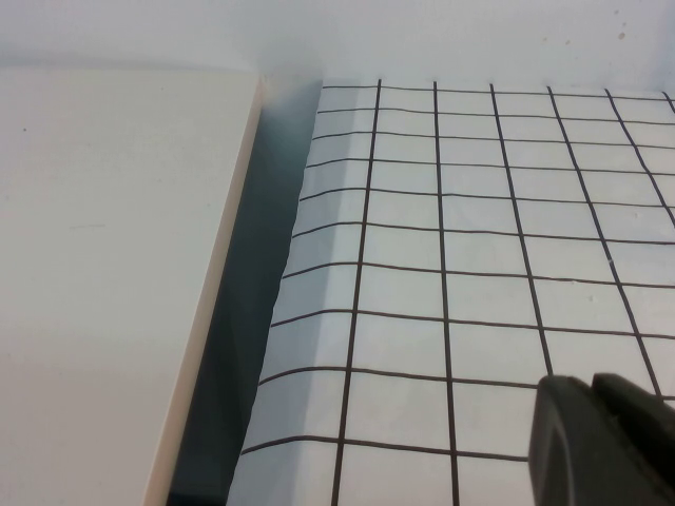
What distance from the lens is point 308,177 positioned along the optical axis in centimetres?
50.3

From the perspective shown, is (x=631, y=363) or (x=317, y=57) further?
(x=317, y=57)

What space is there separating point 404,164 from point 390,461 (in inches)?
10.30

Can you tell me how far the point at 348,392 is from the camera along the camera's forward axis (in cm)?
34.2

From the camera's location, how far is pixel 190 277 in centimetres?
38.7

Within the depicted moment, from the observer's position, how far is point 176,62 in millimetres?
598

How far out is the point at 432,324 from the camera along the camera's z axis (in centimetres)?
38.2

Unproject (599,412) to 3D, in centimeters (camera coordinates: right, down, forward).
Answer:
(3.9, 2.3, 9.6)

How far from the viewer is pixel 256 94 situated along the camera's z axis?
582 millimetres

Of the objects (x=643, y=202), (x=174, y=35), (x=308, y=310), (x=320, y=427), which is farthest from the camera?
(x=174, y=35)

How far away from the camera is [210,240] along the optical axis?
0.414 m

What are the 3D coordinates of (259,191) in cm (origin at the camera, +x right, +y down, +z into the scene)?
(-8.4, -7.2, 67.5)

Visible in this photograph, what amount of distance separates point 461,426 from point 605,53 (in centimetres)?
41.9

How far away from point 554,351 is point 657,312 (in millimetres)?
79

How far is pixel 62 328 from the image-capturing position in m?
0.354

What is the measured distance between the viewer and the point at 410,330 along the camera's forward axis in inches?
14.86

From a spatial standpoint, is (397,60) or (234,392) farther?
(234,392)

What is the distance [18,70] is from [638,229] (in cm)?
54.9

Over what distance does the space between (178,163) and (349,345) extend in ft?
0.686

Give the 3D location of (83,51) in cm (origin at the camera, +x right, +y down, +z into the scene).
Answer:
(-23.4, -19.1, 59.3)

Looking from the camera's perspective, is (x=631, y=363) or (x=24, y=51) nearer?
(x=631, y=363)

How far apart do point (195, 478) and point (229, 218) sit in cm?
47.6

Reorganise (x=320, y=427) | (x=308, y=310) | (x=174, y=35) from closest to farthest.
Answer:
(x=320, y=427), (x=308, y=310), (x=174, y=35)
